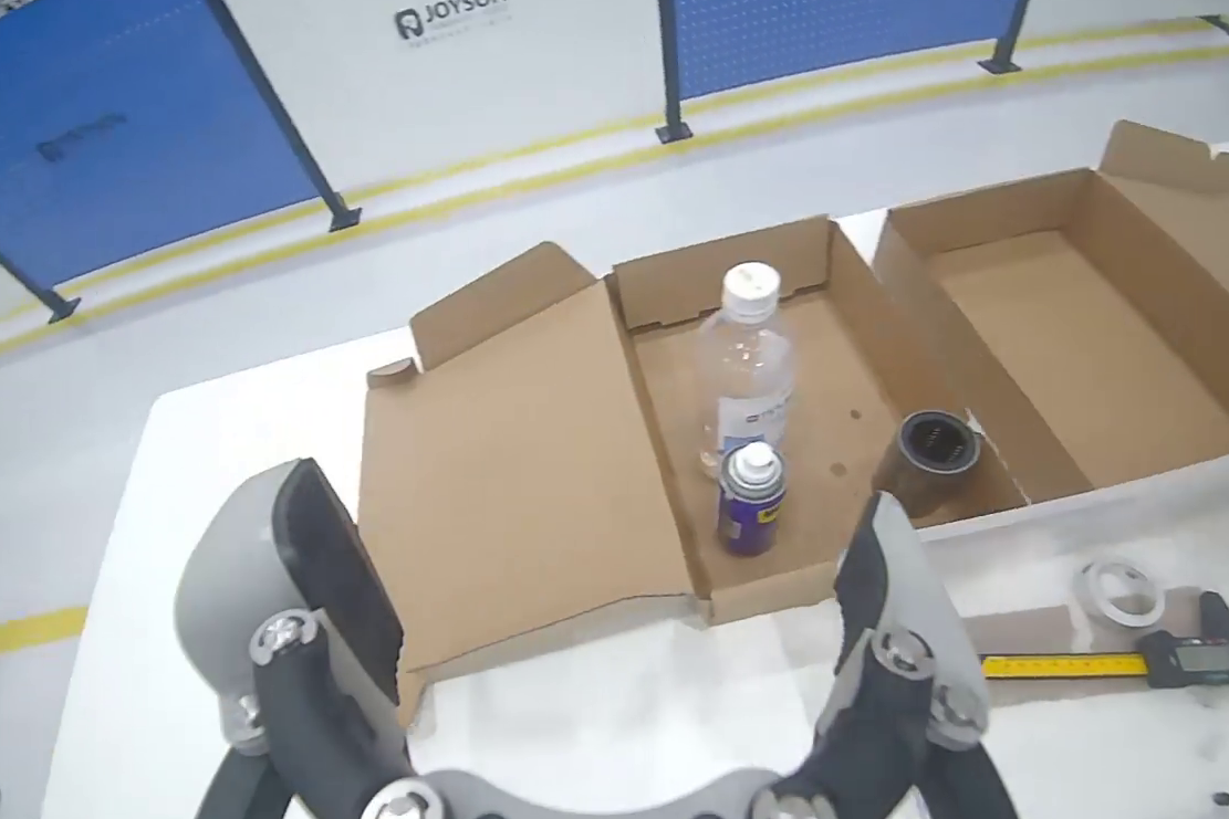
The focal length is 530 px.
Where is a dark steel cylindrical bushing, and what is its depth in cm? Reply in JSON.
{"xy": [936, 449], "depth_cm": 36.0}
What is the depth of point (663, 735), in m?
0.348
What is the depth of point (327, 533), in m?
0.113
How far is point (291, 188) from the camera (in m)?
2.195
